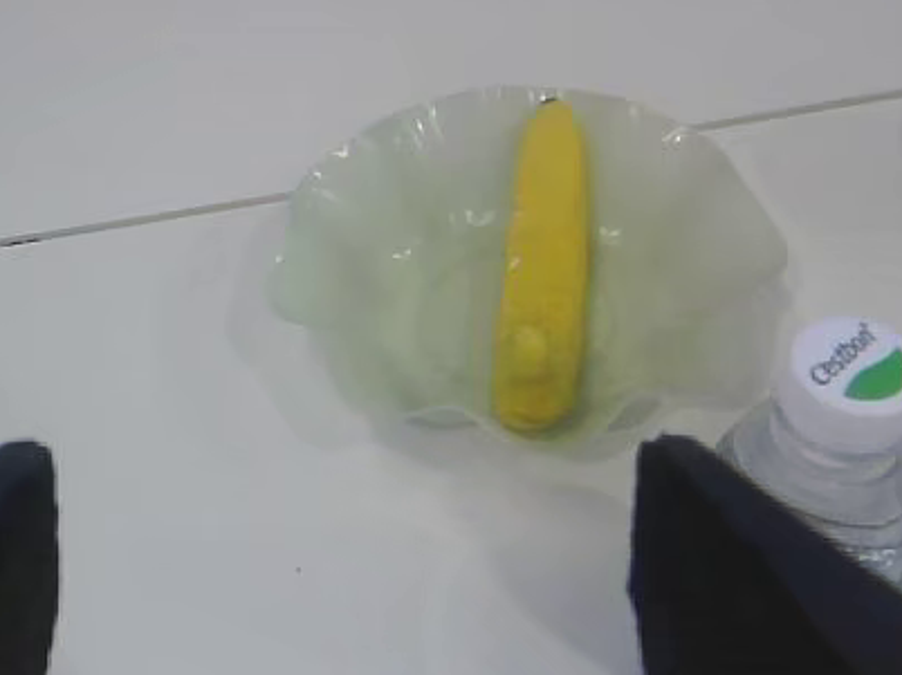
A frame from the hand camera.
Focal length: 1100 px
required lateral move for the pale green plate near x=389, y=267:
right
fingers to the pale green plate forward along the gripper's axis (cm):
39.8
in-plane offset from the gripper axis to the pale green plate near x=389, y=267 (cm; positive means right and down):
[2.8, 13.6]
